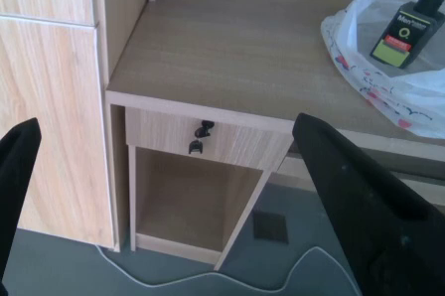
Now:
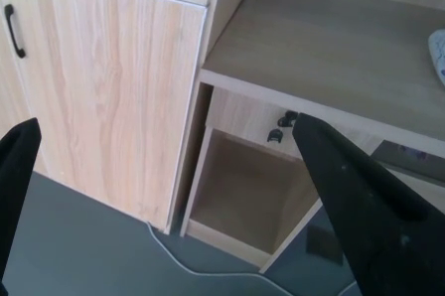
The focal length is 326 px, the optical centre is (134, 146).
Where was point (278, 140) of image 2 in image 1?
[199, 150]
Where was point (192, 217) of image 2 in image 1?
[138, 231]
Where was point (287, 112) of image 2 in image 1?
[203, 122]
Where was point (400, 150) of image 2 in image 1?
hidden
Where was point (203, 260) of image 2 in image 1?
[158, 271]
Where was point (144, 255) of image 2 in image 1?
[97, 280]
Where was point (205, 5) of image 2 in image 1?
[93, 25]
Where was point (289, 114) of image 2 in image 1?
[205, 124]
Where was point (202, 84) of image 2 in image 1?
[112, 106]
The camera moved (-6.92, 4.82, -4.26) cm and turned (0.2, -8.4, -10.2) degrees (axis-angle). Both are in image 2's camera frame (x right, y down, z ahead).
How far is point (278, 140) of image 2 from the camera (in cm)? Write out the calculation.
Same point in image 1: (199, 150)
Lens distortion: small
Without the rotation = (199, 150) rotated by (-0.2, 8.4, 10.2) degrees = (248, 168)
Shift in x = 248 - 278 = -30 px
Pixels from centre = 248 - 134 = 114 px
Depth = (focal length * move right - pixels from centre * move ahead) / shift = (326 * (-6.92) - 114 * (-4.26)) / (-30) = (-2255.92 - (-485.64)) / (-30) = -1770.28 / (-30) = 59.0 cm
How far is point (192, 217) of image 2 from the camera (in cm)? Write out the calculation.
Same point in image 1: (138, 231)
Lens distortion: small
Without the rotation = (138, 231) rotated by (-0.2, 8.4, 10.2) degrees = (171, 237)
Shift in x = 171 - 192 = -21 px
Pixels from centre = 171 - 134 = 37 px
Depth = (focal length * move right - pixels from centre * move ahead) / shift = (326 * (-6.92) - 37 * (-4.26)) / (-21) = (-2255.92 - (-157.62)) / (-21) = -2098.3 / (-21) = 99.9 cm
